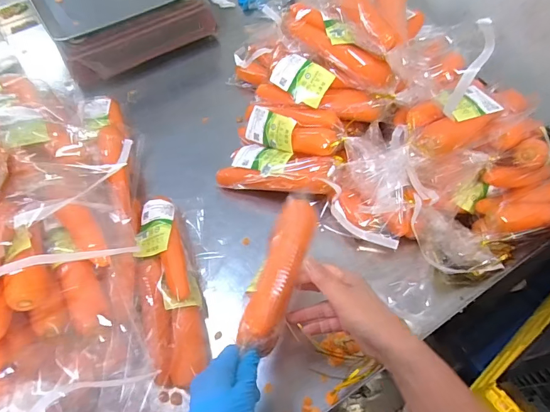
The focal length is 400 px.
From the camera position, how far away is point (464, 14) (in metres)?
0.82

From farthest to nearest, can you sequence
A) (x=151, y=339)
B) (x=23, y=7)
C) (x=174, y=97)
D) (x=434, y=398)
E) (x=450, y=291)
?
(x=23, y=7)
(x=174, y=97)
(x=450, y=291)
(x=151, y=339)
(x=434, y=398)

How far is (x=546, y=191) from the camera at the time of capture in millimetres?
585

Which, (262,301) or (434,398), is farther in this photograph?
(262,301)

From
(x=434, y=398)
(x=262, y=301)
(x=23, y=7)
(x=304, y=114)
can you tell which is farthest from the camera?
(x=23, y=7)

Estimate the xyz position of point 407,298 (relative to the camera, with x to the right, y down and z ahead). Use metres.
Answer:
(0.192, 0.134, 0.575)

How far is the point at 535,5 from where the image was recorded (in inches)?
27.88

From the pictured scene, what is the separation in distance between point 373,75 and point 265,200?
0.850ft

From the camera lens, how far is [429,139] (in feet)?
1.73

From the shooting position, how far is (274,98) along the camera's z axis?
0.67 metres

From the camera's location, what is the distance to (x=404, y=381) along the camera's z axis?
1.229 feet

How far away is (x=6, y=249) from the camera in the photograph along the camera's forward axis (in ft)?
1.54

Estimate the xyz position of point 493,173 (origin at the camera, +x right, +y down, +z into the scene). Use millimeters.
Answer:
(310, -47, 560)

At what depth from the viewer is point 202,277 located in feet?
1.96

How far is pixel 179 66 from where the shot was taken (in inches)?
34.12

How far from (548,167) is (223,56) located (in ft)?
2.23

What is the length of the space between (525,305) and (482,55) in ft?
1.66

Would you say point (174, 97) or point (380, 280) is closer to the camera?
point (380, 280)

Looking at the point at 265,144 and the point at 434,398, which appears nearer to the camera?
the point at 434,398

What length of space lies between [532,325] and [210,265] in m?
0.52

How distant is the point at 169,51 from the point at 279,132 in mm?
386

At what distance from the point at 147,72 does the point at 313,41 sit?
404 mm

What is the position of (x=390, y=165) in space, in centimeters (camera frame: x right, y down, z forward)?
(15.2, -5.4, 52.3)
